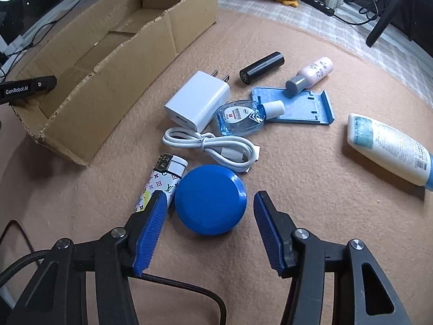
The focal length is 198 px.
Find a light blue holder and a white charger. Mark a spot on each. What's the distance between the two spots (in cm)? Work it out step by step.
Light blue holder: at (301, 105), depth ≈ 16.7 cm
White charger: at (199, 100), depth ≈ 15.3 cm
Gap across the image ≈ 9.3 cm
Depth gap = 16.7 - 15.3 = 1.4 cm
Total distance = √(gap across the image² + depth gap²) = √(9.3² + 1.4²) = 9.4 cm
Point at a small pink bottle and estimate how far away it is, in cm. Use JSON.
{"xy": [312, 73], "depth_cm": 16.4}
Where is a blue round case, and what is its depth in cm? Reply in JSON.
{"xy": [210, 198], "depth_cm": 12.8}
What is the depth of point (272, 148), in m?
0.16
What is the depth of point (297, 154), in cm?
15.2
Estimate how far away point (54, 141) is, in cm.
11.1
